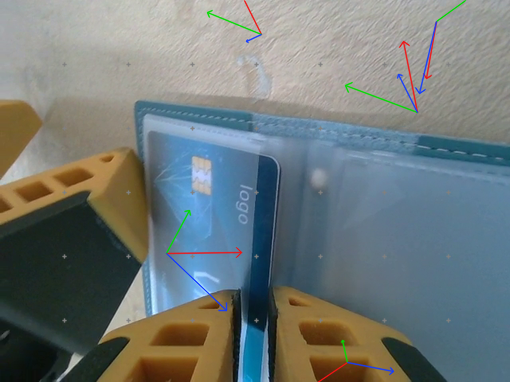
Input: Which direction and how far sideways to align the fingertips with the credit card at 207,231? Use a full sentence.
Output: Compared with the fingertips, the credit card at 207,231 sits off to the side by 0.016 m left.
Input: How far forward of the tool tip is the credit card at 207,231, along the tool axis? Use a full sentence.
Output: Looking down the gripper's axis, the fingertips are behind the credit card at 207,231 by 0.021 m.
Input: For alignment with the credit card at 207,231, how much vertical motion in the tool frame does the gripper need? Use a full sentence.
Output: From the hand camera's perspective, the credit card at 207,231 is offset from the gripper centerline by 0.011 m up.
